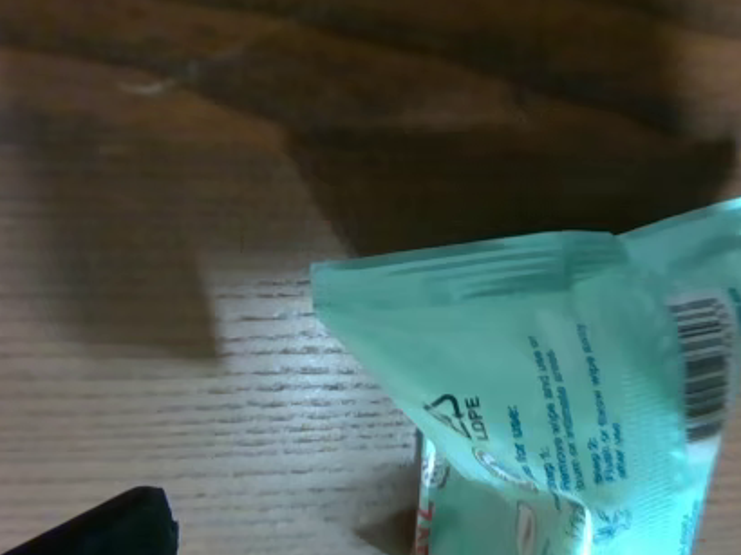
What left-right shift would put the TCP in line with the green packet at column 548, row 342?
16 mm right
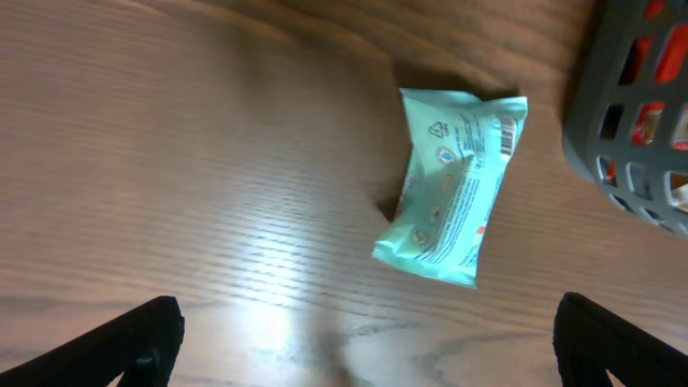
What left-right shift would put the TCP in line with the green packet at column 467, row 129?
68 mm right
